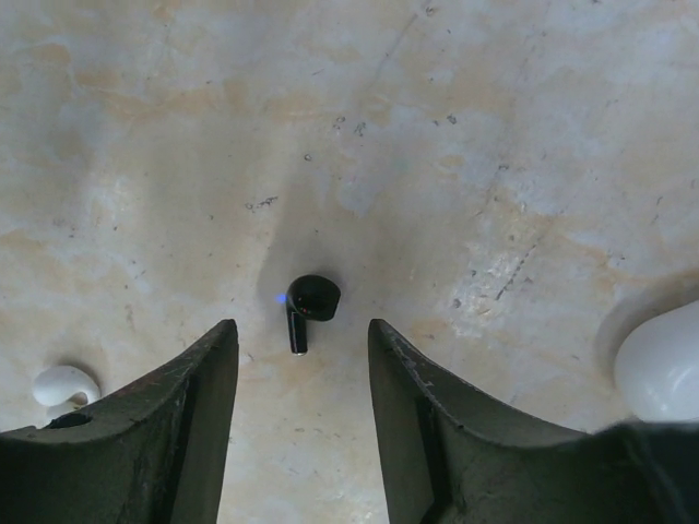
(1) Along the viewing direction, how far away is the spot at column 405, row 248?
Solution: 16.1 cm from the camera.
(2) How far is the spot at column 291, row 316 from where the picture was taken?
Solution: The depth is 16.6 cm.
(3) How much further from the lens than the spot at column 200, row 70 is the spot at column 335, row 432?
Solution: Roughly 3.3 cm.
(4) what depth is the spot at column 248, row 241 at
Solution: Somewhere near 16.4 cm.
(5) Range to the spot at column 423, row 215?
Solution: The spot at column 423, row 215 sits about 15.8 cm away.
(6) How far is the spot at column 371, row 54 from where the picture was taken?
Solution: Around 14.5 cm.
